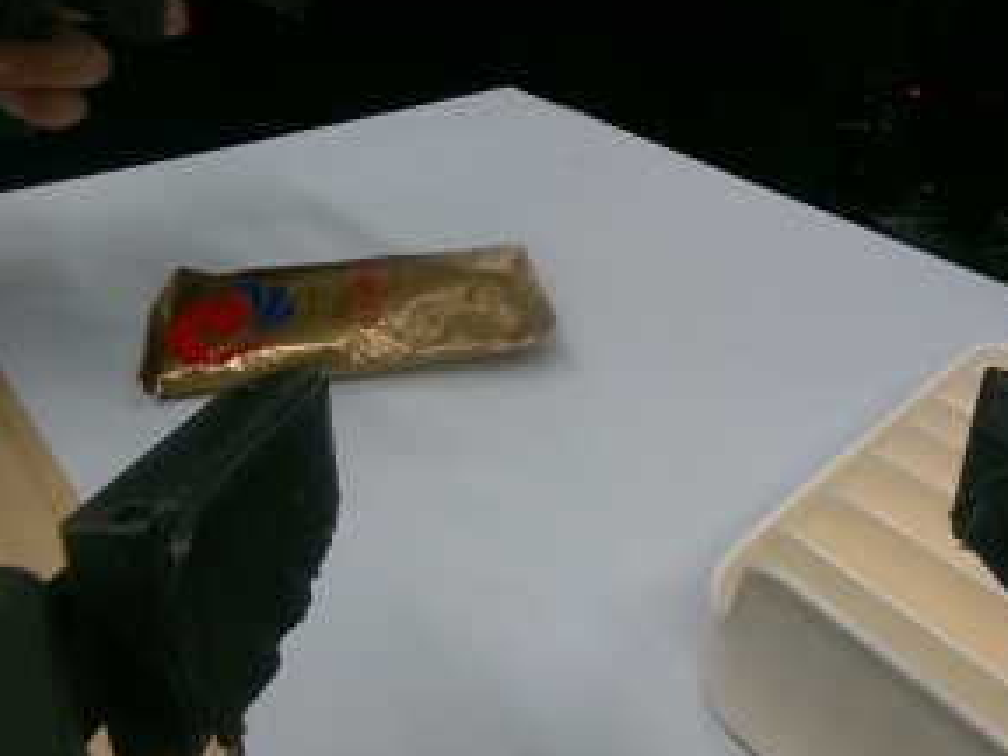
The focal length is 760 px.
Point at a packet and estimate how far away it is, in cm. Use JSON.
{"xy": [383, 313], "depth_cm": 37.6}
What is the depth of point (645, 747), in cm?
23.5
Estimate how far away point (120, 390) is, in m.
0.359
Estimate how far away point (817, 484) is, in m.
0.259
